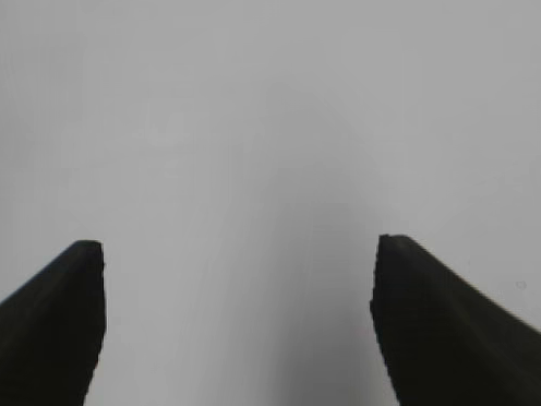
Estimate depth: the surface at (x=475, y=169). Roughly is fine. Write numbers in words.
forty-one centimetres
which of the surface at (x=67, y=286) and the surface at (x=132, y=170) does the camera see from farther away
the surface at (x=132, y=170)
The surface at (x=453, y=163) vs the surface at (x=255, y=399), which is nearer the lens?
the surface at (x=255, y=399)
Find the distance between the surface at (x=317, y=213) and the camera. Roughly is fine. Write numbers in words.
forty centimetres
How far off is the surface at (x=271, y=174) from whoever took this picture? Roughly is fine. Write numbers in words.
forty-one centimetres
